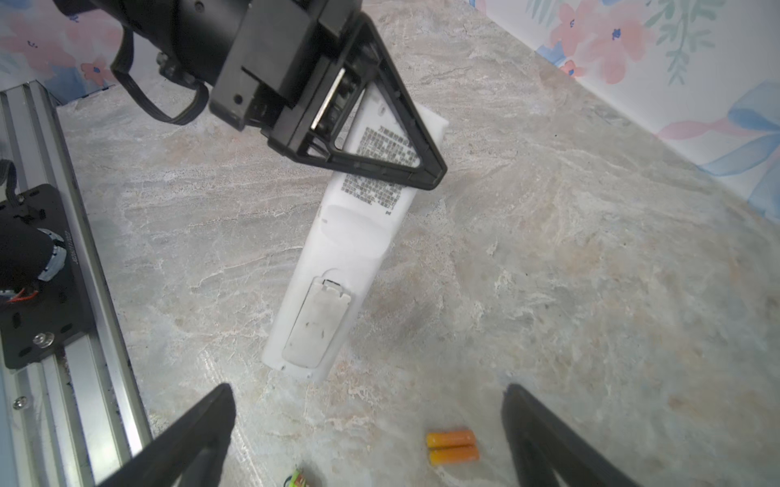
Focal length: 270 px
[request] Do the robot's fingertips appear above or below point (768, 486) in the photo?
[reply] above
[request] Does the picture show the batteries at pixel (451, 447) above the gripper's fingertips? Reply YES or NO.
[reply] NO
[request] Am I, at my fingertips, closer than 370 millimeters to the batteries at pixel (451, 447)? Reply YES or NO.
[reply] YES
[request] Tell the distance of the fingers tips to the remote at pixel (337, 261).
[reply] 82 millimeters
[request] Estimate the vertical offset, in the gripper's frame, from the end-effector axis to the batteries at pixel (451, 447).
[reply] down 169 millimeters
